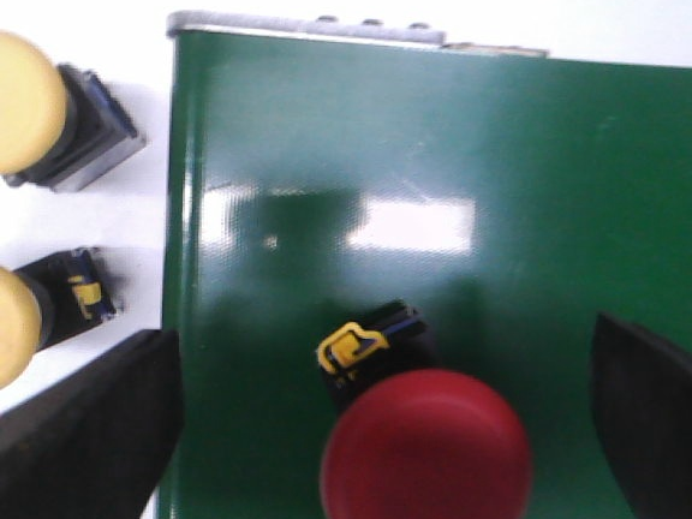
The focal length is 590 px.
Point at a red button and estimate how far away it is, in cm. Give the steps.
Pixel: (428, 454)
Endpoints: (324, 456), (530, 456)
Apparent size = 530 − 324 = 206 px
Real size ≈ 4.4 cm
Depth = focal length × real size ÷ apparent size = 590 × 4.4 ÷ 206 = 12.6 cm
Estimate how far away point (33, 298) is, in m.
0.166
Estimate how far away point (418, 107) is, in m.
0.178
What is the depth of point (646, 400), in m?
0.096
